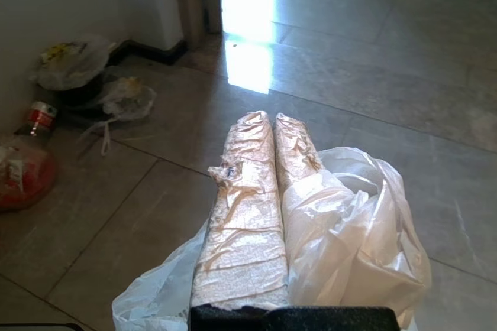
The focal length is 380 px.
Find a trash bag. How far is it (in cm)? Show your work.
Location: (74, 59)
Edges: (29, 78), (108, 52)
Apparent size = √((108 - 29)² + (78 - 52)²) = 83 px
Actual size ≈ 21.4 cm
Distance = focal length × actual size / apparent size = 380 × 21.4 / 83 = 98.0 cm
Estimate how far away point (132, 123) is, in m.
1.10
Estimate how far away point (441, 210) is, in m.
0.87
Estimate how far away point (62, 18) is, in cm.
104.9
